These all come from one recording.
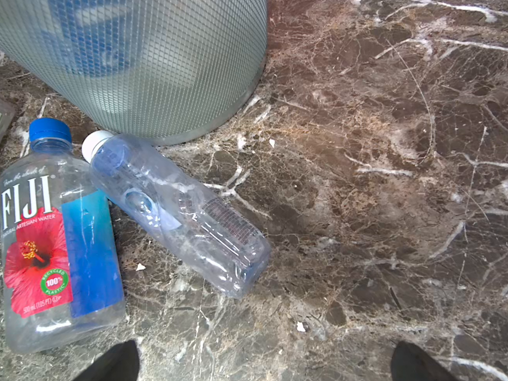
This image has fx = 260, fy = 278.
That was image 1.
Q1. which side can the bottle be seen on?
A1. left

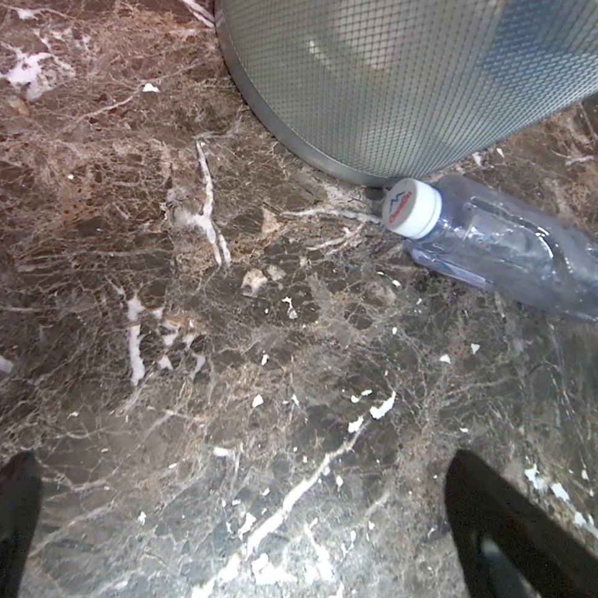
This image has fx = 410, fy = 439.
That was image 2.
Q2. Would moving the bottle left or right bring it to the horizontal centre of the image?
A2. left

